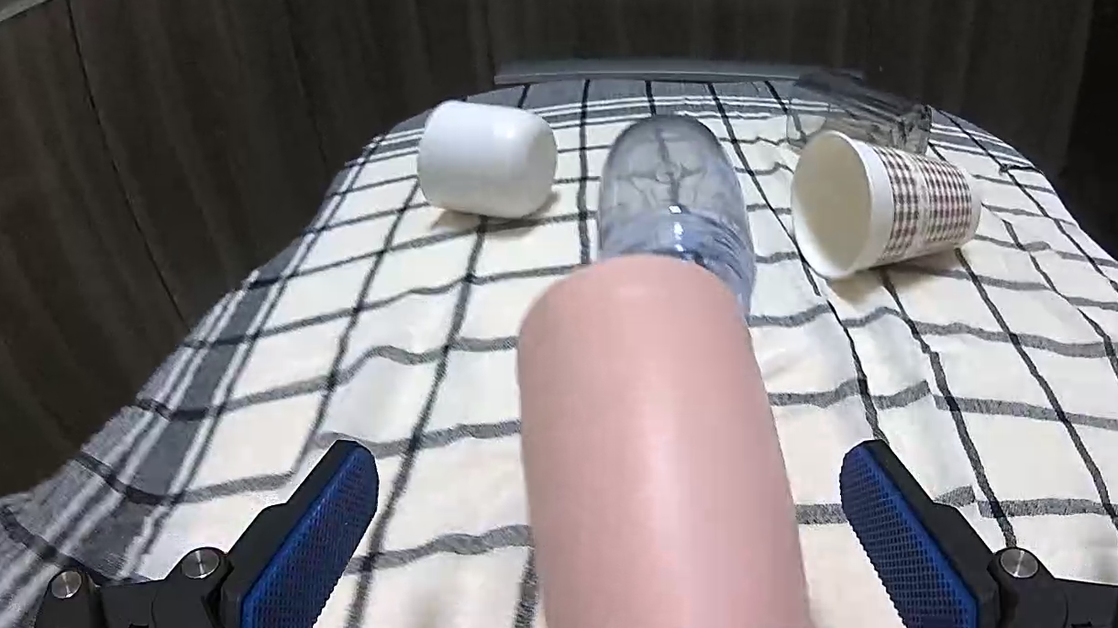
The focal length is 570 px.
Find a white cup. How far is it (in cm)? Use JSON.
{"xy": [485, 160], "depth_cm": 29.4}
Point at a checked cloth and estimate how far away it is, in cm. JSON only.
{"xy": [1030, 380], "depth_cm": 19.7}
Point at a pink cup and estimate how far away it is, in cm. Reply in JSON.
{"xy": [669, 562], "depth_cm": 9.7}
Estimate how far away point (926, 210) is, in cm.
23.9
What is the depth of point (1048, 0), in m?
0.60
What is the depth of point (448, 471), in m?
0.18
